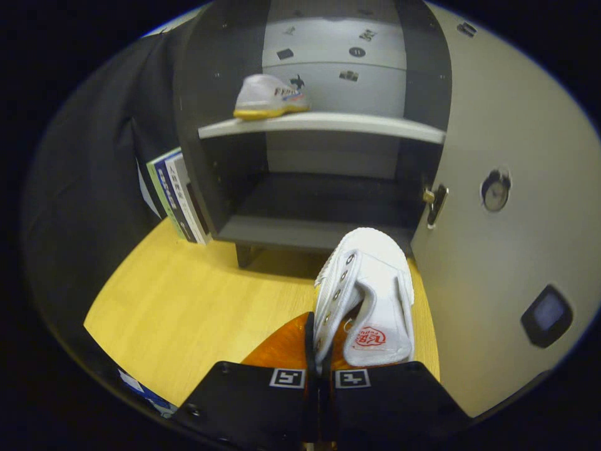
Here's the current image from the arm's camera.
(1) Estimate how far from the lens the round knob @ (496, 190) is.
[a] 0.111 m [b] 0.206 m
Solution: a
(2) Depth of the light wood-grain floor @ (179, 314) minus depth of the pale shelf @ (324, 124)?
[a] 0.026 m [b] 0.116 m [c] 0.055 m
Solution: b
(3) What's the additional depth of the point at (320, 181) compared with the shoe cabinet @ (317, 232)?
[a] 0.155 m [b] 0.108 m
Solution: a
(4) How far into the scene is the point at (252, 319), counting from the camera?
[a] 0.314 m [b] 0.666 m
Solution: a
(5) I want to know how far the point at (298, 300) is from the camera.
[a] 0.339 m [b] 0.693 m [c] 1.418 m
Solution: a
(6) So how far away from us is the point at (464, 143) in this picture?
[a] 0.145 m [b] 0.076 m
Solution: a
